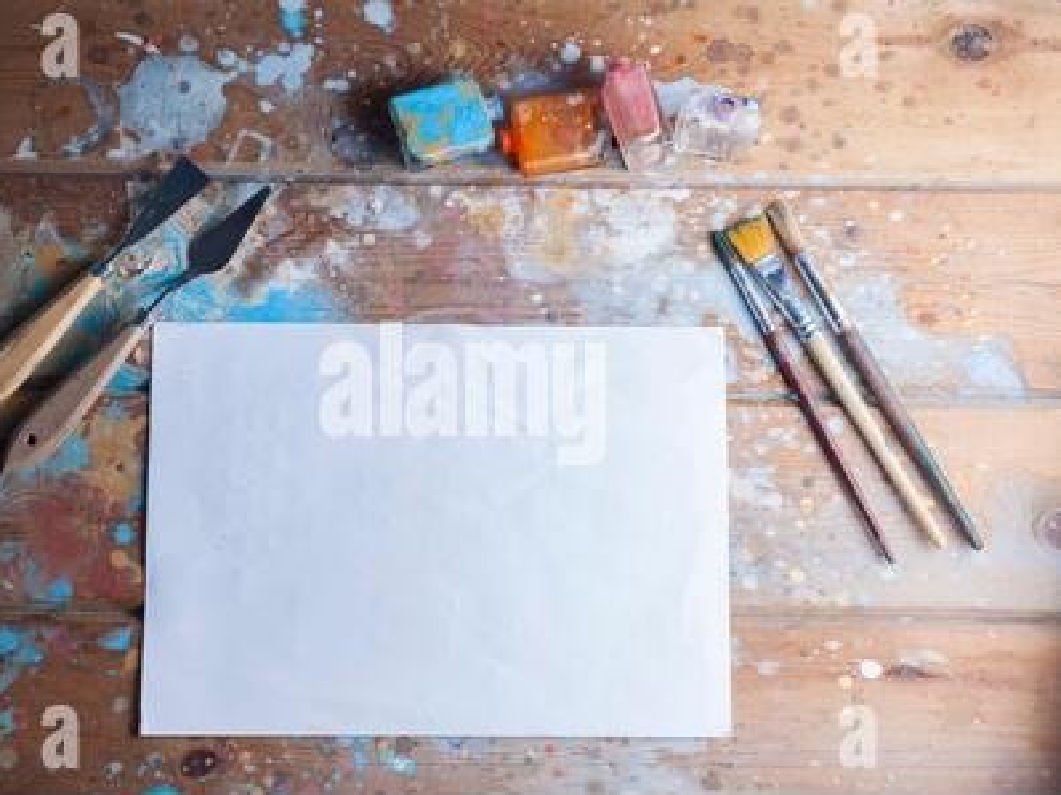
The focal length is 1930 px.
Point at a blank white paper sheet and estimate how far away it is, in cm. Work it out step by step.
Pixel: (434, 533)
Opposite edges: (147, 527), (727, 538)
Size in pixels = √((727 - 147)² + (538 - 527)²) = 580 px
True size ≈ 29.6 cm
Distance from the camera = focal length × true size / size in pixels = 1930 × 29.6 / 580 = 98.5 cm
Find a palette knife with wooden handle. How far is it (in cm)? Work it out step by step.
Pixel: (123, 344)
Opposite edges: (6, 469), (269, 190)
Size in pixels = √((269 - 6)² + (469 - 190)²) = 383 px
True size ≈ 19.4 cm
Distance from the camera = focal length × true size / size in pixels = 1930 × 19.4 / 383 = 97.8 cm
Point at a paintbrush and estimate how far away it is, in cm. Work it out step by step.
Pixel: (870, 370)
Opposite edges: (769, 206), (979, 549)
Size in pixels = √((979 - 769)² + (549 - 206)²) = 402 px
True size ≈ 20.6 cm
Distance from the camera = focal length × true size / size in pixels = 1930 × 20.6 / 402 = 98.9 cm
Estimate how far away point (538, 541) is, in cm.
98.3
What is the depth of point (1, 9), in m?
1.002
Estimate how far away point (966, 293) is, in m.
0.999
